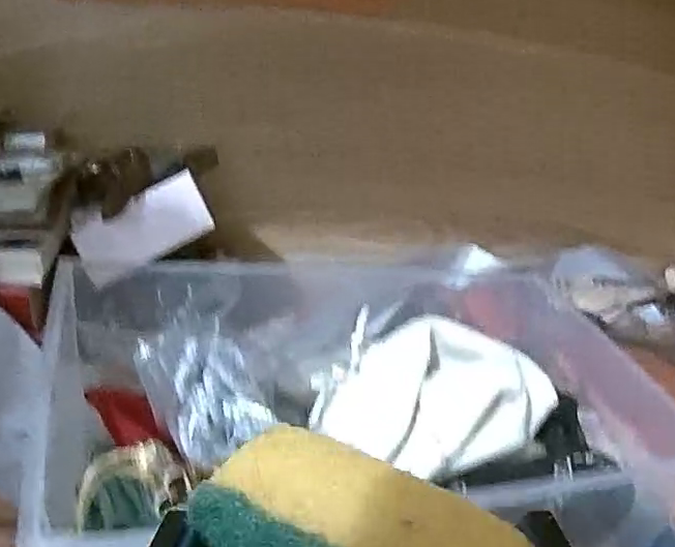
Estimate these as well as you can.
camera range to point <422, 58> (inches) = 15.6
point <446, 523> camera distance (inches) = 3.7
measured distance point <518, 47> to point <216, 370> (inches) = 12.6
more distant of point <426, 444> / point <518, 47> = point <518, 47>
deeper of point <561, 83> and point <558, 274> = point <558, 274>
